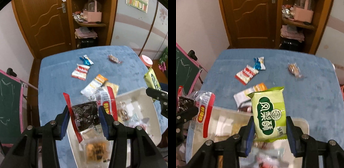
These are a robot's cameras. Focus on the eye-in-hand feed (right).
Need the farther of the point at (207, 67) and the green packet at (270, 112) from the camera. point at (207, 67)
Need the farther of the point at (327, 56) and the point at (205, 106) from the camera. point at (327, 56)
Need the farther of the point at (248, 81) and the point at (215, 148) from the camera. point at (248, 81)
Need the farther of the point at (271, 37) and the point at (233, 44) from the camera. point at (233, 44)
